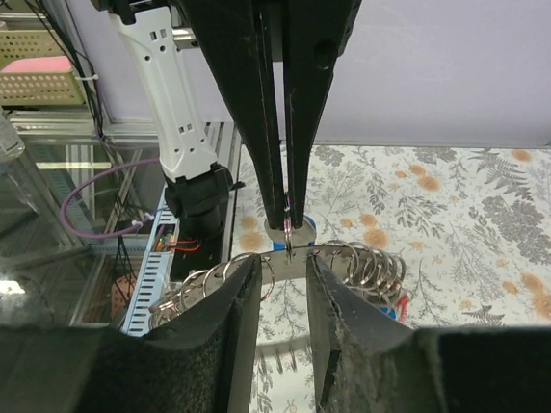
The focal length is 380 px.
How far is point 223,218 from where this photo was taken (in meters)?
0.63

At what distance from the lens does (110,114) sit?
81.3cm

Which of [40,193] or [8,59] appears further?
[8,59]

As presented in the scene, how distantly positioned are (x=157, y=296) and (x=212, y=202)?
0.15 metres

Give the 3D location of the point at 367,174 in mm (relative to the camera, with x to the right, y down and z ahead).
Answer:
(176, -60, 717)

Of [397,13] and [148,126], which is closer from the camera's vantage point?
[397,13]

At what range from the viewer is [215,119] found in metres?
0.83

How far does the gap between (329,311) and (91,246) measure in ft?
1.96

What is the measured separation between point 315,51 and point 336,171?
615 millimetres

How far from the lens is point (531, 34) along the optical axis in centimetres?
67.5

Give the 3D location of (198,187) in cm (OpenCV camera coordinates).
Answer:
(-10.1, -2.5, 50.2)

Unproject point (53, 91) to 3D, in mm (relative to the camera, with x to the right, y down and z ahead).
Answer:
(-489, -253, 844)

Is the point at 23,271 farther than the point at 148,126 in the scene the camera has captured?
No

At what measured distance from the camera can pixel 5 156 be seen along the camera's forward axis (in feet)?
2.37

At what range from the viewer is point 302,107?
0.13 m

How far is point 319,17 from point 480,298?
0.55 metres

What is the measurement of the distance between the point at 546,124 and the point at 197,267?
2.646 feet

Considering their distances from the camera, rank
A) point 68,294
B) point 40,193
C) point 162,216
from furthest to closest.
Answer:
point 40,193, point 162,216, point 68,294

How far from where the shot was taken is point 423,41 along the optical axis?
0.69 metres

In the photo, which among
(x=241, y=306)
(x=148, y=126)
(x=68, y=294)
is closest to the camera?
(x=241, y=306)

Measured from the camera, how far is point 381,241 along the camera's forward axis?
1.992ft

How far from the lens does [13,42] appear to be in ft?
3.24

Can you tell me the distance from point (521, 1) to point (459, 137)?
11.20 inches
